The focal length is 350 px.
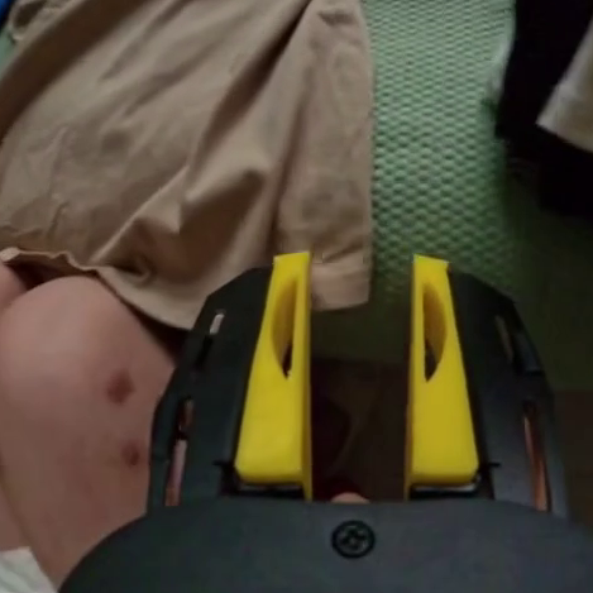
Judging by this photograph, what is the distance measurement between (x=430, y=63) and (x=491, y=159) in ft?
0.280

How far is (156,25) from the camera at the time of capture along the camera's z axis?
26.6 centimetres

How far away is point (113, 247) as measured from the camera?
9.90 inches

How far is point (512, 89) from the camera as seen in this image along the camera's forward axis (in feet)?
0.458

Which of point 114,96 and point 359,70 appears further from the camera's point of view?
point 114,96

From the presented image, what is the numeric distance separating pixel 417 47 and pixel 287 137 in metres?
0.117

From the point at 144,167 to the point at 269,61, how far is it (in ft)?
0.402

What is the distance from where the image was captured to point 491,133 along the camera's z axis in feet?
0.585

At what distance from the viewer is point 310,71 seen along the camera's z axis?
0.725 feet

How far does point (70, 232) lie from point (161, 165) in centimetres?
10.4

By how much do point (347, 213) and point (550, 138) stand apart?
0.121m

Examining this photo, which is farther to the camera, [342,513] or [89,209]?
[89,209]

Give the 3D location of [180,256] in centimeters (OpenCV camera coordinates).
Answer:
(-8.0, -2.6, 23.7)

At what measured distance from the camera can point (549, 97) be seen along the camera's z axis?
11.9cm

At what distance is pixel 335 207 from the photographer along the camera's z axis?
20.8cm

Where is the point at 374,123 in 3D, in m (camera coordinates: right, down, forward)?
(0.047, -0.111, 0.205)

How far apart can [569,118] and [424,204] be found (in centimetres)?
9.5

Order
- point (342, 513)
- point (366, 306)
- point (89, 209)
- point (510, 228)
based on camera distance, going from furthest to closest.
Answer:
point (89, 209) → point (366, 306) → point (510, 228) → point (342, 513)

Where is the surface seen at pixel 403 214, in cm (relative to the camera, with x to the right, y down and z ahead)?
(6.2, -4.8, 19.7)

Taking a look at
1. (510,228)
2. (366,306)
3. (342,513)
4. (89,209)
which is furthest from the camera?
(89,209)

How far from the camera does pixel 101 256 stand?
25.7 centimetres

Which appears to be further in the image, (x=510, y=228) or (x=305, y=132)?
(x=305, y=132)

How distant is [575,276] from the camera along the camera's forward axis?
171 mm
